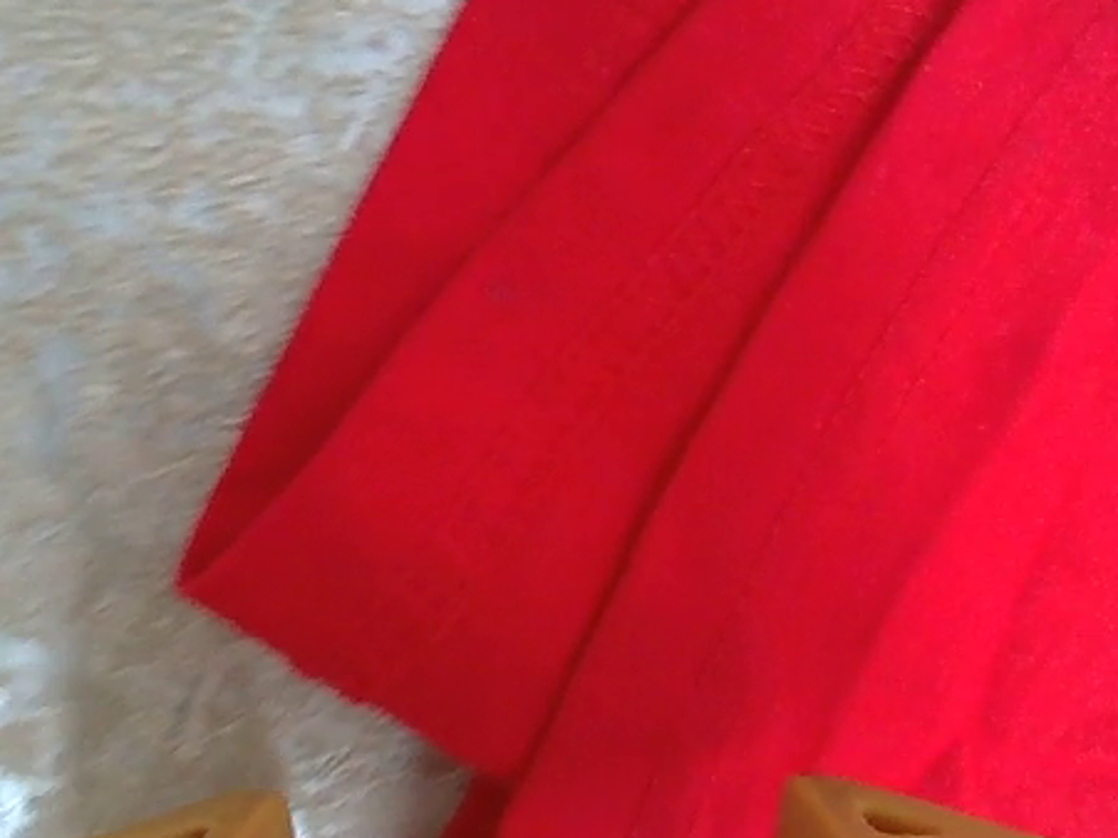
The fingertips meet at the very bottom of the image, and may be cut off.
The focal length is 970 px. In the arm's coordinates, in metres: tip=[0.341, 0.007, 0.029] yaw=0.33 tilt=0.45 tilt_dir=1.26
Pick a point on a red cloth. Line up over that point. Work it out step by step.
Red cloth: at (801, 368)
Spot straight below the gripper: (501, 785)
Error right in the image ~ 0.033 m
Error up in the image ~ 0.045 m
Image right, in the arm's axes = (cos(yaw), sin(yaw)) = (cos(0.33), sin(0.33)) = (0.946, 0.324)
Image up, in the arm's axes = (-sin(yaw), cos(yaw)) = (-0.324, 0.946)
Move = error right * image right + error up * image up = 0.033 * (0.946, 0.324) + 0.045 * (-0.324, 0.946) = (0.017, 0.053) m
New position = tip + move = (0.341, 0.007) + (0.017, 0.053) = (0.358, 0.060) m
Length of the move = sqrt(0.017**2 + 0.053**2) = 0.056 m
Lined up to begin with (within 0.02 m)? 0.056 >= 0.02, so no
